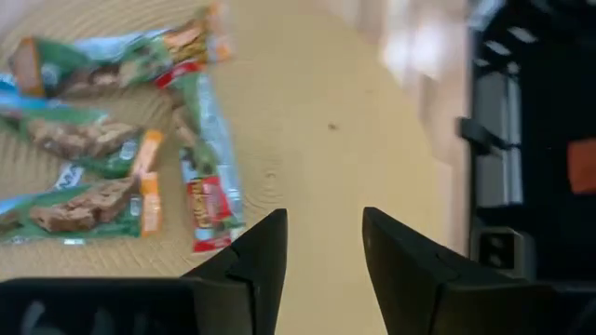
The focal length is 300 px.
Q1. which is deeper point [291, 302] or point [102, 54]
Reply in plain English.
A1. Comparing how far point [291, 302] and point [102, 54] are from the camera, the farther is point [291, 302].

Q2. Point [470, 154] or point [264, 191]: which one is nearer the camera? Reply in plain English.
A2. Of point [470, 154] and point [264, 191], the camera is closer to point [264, 191].

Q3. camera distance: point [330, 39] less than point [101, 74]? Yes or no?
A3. no

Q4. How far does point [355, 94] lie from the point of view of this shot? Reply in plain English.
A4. Point [355, 94] lies at roughly 29.8 centimeters from the camera.

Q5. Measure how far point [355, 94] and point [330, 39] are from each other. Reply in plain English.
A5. A straight line from point [355, 94] to point [330, 39] would be 6.0 centimeters long.

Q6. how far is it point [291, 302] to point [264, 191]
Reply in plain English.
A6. In the real scene, point [291, 302] and point [264, 191] are separated by 8.7 centimeters, point to point.

